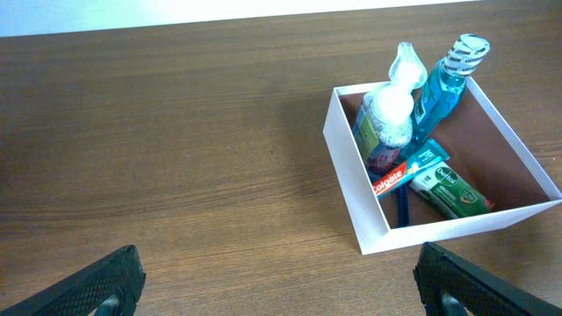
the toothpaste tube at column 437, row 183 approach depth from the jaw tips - 24.3cm
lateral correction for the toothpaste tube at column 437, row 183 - right
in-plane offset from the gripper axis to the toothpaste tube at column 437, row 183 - right: 20.0cm and down: 11.7cm
